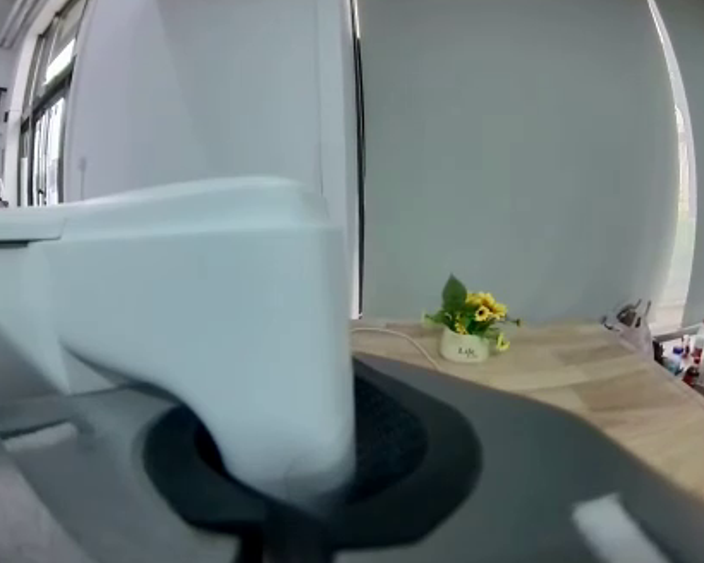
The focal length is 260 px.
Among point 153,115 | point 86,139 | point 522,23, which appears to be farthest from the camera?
point 86,139

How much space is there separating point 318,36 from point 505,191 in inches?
39.86

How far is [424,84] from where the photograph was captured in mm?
921

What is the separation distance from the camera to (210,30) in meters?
0.781

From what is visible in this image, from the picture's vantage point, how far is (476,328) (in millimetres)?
627

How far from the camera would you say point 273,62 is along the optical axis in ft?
2.638

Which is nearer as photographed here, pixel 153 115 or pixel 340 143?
pixel 340 143

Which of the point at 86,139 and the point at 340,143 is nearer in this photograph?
the point at 340,143

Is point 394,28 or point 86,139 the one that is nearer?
point 394,28

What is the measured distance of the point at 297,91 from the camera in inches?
32.73

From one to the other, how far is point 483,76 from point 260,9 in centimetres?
108.2

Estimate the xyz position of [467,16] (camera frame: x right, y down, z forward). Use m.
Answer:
(0.598, -1.174, 0.774)

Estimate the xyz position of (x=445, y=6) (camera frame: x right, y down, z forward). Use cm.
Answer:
(50.0, -124.1, 77.0)

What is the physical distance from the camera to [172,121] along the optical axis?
959 mm

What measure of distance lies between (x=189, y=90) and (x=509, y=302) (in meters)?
1.853

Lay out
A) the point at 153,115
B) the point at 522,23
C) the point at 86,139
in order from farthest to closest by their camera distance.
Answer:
the point at 86,139
the point at 153,115
the point at 522,23

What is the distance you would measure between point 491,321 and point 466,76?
1.026 m

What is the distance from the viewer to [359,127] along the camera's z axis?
3.337ft

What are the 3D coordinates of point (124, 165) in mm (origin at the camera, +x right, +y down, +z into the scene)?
(-1357, -629, 1092)

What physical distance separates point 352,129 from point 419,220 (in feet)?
1.591

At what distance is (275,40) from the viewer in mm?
769

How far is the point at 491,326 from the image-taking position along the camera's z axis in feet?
2.099

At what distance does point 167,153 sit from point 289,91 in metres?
0.739
